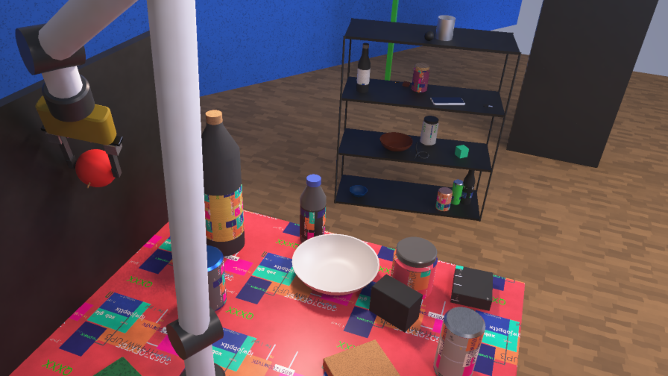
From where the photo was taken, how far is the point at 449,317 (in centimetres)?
87.7

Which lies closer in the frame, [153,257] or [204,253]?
[204,253]

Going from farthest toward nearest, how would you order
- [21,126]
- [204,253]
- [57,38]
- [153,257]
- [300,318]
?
1. [153,257]
2. [300,318]
3. [21,126]
4. [204,253]
5. [57,38]

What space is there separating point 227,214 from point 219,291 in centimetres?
16.6

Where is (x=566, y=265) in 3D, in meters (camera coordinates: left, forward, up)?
(-1.096, 2.587, -0.364)

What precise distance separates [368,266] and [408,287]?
0.13 metres

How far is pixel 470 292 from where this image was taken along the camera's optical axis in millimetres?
1061

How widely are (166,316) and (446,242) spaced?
6.196 feet

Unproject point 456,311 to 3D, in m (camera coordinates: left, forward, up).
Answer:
(-0.199, 0.889, -0.200)

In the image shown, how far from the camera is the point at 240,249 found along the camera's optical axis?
46.24 inches

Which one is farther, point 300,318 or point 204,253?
point 300,318

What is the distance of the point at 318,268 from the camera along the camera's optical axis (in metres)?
1.13

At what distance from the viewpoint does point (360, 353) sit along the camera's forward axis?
0.94 meters

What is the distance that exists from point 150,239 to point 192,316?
1.617 ft

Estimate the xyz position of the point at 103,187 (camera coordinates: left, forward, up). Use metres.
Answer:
(0.424, 1.008, 0.001)

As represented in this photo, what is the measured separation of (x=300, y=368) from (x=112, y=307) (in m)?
0.38

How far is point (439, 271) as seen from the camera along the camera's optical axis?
115.0 cm

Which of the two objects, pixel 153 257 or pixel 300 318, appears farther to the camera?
pixel 153 257

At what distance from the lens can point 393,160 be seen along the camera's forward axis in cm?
272.9

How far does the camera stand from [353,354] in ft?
3.06

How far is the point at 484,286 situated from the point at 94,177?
2.426ft

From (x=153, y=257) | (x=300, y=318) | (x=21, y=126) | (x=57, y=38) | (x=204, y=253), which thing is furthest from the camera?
(x=153, y=257)

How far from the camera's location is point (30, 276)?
888 mm
